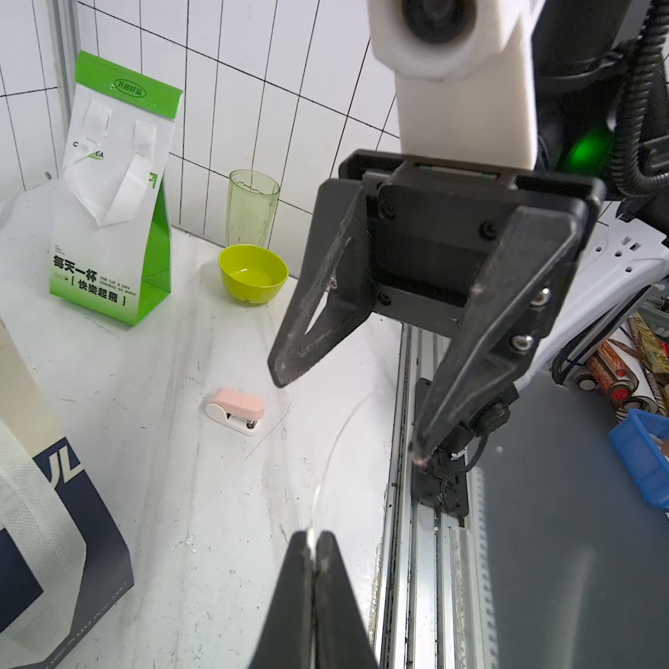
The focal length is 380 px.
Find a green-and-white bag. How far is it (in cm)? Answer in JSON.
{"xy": [111, 275], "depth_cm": 47.0}
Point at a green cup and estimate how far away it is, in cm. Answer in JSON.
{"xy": [252, 191], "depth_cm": 59.7}
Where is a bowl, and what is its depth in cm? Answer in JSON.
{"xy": [252, 268], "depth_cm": 65.2}
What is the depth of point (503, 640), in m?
0.368
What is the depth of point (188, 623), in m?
0.306
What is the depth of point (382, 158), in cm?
16.7
